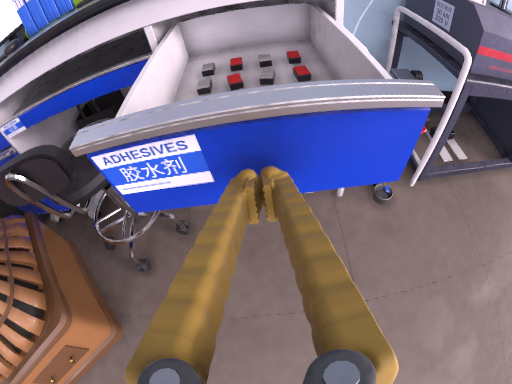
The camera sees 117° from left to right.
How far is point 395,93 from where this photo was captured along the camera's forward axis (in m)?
0.174

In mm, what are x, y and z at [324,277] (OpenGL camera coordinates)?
(26, -33, -89)

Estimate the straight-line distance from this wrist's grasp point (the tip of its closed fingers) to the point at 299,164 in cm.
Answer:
5.4

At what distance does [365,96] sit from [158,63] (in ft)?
1.155

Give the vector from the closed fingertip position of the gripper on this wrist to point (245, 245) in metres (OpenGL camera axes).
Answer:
(-0.044, -0.200, -0.683)

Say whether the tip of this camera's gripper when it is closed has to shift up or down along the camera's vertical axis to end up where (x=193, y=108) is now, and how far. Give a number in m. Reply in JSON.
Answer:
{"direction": "up", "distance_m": 0.066}

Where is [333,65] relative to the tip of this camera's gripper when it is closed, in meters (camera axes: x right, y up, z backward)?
(0.141, 0.236, -0.179)

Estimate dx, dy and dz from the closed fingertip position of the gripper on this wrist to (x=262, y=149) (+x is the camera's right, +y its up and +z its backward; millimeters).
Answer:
(2, 39, -2)

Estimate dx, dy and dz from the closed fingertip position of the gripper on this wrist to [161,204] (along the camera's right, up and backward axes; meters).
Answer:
(-0.125, -0.017, -0.069)

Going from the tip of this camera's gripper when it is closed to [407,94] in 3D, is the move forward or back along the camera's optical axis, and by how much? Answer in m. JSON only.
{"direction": "back", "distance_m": 0.061}

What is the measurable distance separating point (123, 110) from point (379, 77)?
312 millimetres

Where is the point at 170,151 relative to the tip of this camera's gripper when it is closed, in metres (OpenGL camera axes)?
(-0.086, 0.037, 0.006)

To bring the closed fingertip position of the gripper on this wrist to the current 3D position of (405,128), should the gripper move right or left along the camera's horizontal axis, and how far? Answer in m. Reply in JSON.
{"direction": "right", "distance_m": 0.147}

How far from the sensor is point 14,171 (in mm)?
350

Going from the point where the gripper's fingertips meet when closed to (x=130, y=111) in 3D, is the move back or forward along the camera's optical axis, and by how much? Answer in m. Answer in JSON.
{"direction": "forward", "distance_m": 0.046}

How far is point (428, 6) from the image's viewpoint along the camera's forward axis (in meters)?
0.603

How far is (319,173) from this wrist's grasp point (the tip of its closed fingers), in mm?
78

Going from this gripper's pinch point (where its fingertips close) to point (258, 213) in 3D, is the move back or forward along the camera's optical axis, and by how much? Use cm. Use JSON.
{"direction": "back", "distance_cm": 2.6}

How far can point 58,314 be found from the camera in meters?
0.482

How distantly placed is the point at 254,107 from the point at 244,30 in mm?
458
